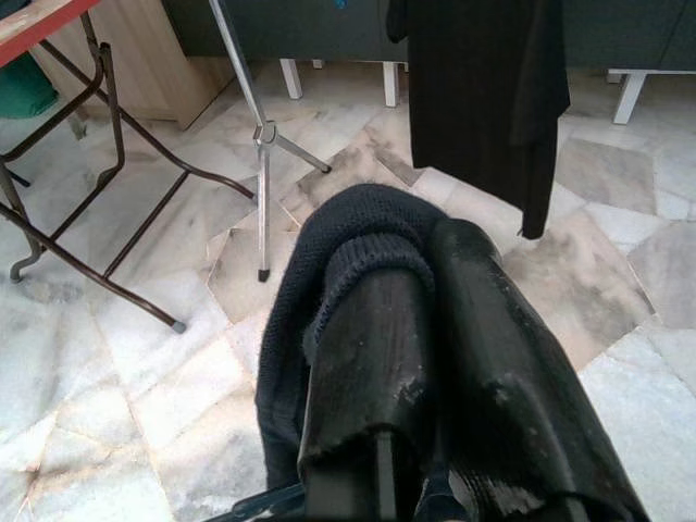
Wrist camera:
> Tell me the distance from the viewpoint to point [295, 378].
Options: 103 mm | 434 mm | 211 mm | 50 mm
103 mm
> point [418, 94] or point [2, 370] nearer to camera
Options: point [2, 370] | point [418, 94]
point [418, 94]
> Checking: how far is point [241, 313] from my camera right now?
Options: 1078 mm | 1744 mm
1078 mm
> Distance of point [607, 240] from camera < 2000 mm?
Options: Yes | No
Yes
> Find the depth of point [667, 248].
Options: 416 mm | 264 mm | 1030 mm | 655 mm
1030 mm
